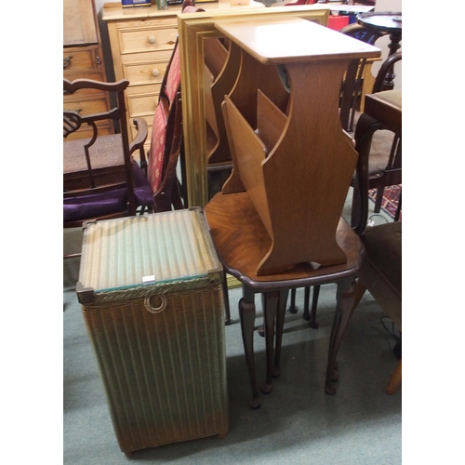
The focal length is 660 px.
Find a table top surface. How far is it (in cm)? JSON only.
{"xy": [293, 40], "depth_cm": 146.0}
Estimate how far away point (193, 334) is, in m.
1.61
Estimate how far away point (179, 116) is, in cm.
200.7
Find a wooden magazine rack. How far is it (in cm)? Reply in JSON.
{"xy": [291, 135], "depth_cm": 144.6}
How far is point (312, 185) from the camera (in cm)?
152.2
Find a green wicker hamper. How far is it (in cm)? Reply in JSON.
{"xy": [156, 325], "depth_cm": 156.9}
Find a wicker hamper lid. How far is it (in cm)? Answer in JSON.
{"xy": [146, 251], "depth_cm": 162.2}
